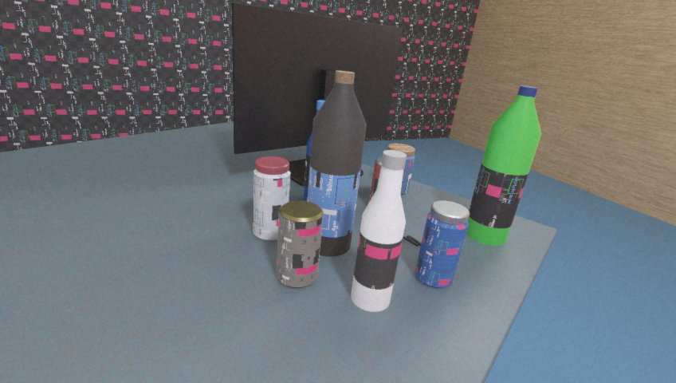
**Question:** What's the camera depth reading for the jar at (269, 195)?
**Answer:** Roughly 628 mm

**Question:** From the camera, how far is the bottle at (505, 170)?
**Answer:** Roughly 680 mm

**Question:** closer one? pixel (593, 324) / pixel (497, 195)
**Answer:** Pixel (497, 195)

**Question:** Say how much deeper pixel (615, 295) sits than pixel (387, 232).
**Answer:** Roughly 1346 mm

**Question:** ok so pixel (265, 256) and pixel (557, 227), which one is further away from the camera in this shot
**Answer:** Pixel (557, 227)

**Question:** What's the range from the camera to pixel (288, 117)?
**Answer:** Roughly 900 mm

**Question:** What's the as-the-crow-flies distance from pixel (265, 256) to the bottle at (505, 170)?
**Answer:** Roughly 469 mm

